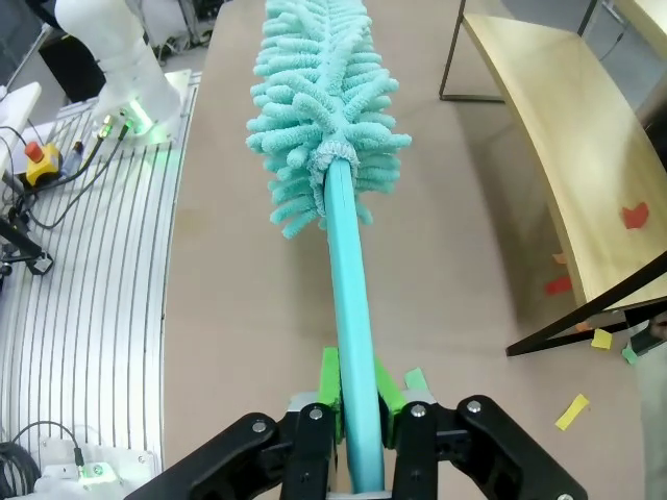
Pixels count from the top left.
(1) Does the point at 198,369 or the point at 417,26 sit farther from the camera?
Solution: point at 417,26
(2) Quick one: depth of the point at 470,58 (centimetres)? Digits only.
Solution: 59.5
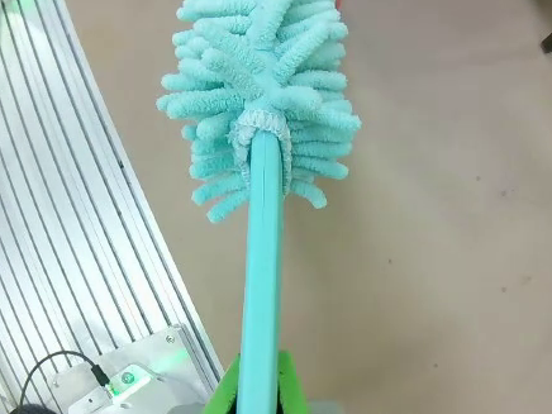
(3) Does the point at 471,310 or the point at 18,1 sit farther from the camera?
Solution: point at 18,1
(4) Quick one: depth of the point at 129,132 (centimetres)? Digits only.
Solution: 41.6
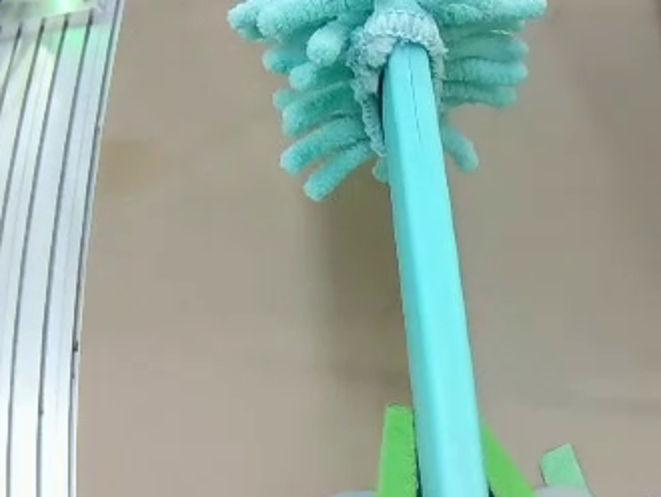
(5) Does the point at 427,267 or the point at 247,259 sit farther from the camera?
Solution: point at 247,259
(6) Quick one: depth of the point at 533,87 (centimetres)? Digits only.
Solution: 47.2
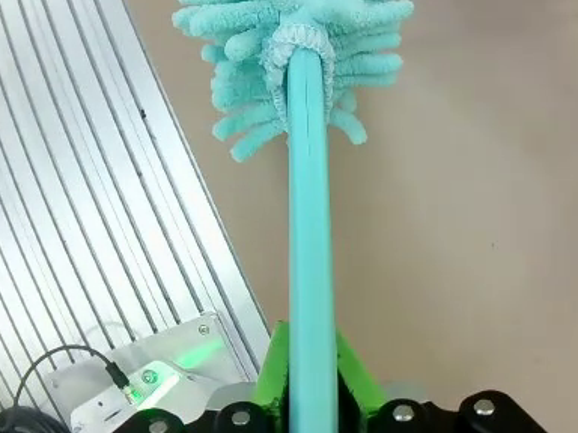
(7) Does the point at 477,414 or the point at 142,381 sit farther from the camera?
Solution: point at 142,381
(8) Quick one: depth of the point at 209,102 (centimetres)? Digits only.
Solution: 39.3
